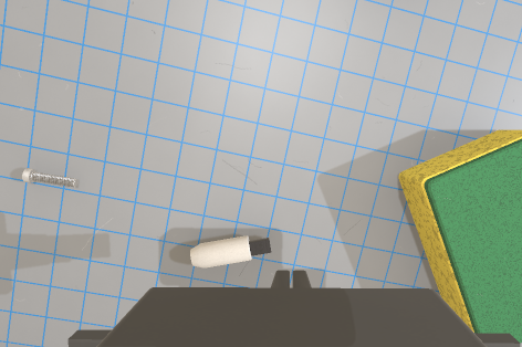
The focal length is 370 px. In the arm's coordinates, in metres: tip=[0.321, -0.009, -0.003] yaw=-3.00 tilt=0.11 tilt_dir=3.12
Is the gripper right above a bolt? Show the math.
Bolt: at (47, 178)
Where the gripper would land: (277, 233)
Error right in the picture ≈ -0.126 m
Error up in the picture ≈ 0.036 m
Picture right, in the arm's axes = (cos(yaw), sin(yaw)) = (cos(-3.00), sin(-3.00)) = (-0.990, -0.141)
Picture up, in the arm's axes = (-sin(yaw), cos(yaw)) = (0.141, -0.990)
Move = error right × picture right + error up × picture up = -0.126 × (-0.990, -0.141) + 0.036 × (0.141, -0.990) = (0.130, -0.018) m
New position = tip + move = (0.321, -0.009) + (0.130, -0.018) = (0.451, -0.027) m
Length of the move = √(0.130² + (-0.018)²) = 0.131 m
Lined up (within 0.02 m)? 0.131 ≥ 0.02, so no
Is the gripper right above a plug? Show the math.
Plug: at (228, 251)
Where the gripper would land: (277, 233)
Error right in the picture ≈ -0.029 m
Error up in the picture ≈ -0.006 m
Picture right, in the arm's axes = (cos(yaw), sin(yaw)) = (cos(-3.00), sin(-3.00)) = (-0.990, -0.141)
Picture up, in the arm's axes = (-sin(yaw), cos(yaw)) = (0.141, -0.990)
Move = error right × picture right + error up × picture up = -0.029 × (-0.990, -0.141) + (-0.006) × (0.141, -0.990) = (0.028, 0.010) m
New position = tip + move = (0.321, -0.009) + (0.028, 0.010) = (0.349, 0.001) m
Length of the move = √(0.028² + 0.010²) = 0.030 m
Lined up (within 0.02 m)? 0.030 ≥ 0.02, so no
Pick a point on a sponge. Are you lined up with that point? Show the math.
Sponge: at (496, 230)
Where the gripper would land: (277, 233)
Error right in the picture ≈ 0.111 m
Error up in the picture ≈ 0.009 m
Picture right, in the arm's axes = (cos(yaw), sin(yaw)) = (cos(-3.00), sin(-3.00)) = (-0.990, -0.141)
Picture up, in the arm's axes = (-sin(yaw), cos(yaw)) = (0.141, -0.990)
Move = error right × picture right + error up × picture up = 0.111 × (-0.990, -0.141) + 0.009 × (0.141, -0.990) = (-0.109, -0.025) m
New position = tip + move = (0.321, -0.009) + (-0.109, -0.025) = (0.212, -0.034) m
Length of the move = √((-0.109)² + (-0.025)²) = 0.112 m
Lined up (within 0.02 m)? 0.112 ≥ 0.02, so no
